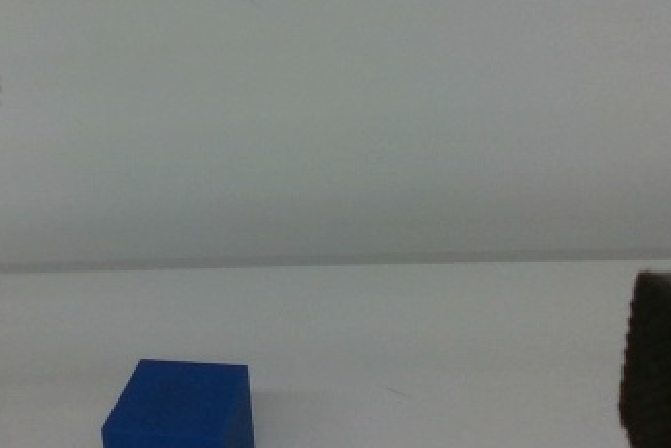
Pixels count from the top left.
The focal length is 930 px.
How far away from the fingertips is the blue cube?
272 millimetres
